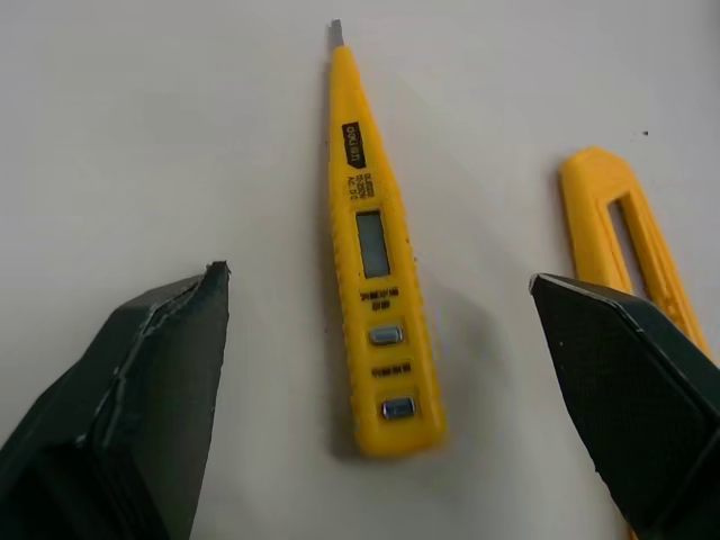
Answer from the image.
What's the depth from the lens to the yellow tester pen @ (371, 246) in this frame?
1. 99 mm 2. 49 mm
1.
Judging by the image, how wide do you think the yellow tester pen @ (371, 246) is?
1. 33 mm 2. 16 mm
2.
